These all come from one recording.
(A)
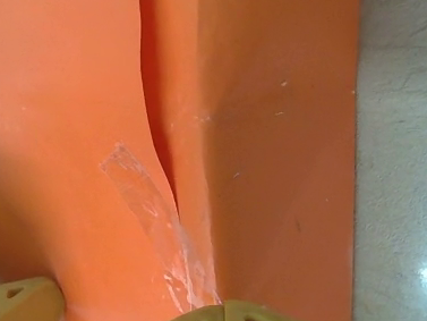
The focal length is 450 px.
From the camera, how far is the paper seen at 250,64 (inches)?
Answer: 3.7 in
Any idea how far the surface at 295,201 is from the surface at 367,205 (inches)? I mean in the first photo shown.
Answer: 1.6 in
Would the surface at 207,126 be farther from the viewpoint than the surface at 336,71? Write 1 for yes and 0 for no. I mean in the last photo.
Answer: 0
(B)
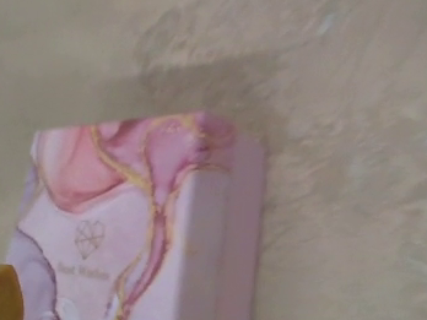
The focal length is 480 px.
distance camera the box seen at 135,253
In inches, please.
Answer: 10.0 in
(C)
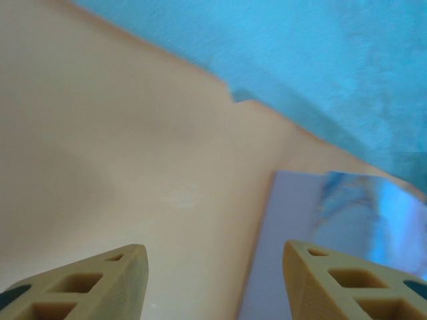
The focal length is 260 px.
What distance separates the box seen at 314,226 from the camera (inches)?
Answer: 5.8 in
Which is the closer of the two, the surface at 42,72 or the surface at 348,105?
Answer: The surface at 42,72
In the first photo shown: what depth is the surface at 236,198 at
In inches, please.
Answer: 3.9 in
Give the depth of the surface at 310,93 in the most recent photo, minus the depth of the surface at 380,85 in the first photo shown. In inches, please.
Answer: 2.6 in
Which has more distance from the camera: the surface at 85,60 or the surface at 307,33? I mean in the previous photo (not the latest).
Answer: The surface at 85,60
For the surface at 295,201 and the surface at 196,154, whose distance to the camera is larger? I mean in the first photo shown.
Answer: The surface at 295,201
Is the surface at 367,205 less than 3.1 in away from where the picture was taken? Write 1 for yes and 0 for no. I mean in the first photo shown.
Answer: 0
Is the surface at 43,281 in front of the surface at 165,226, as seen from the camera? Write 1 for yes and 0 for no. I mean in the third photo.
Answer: 1
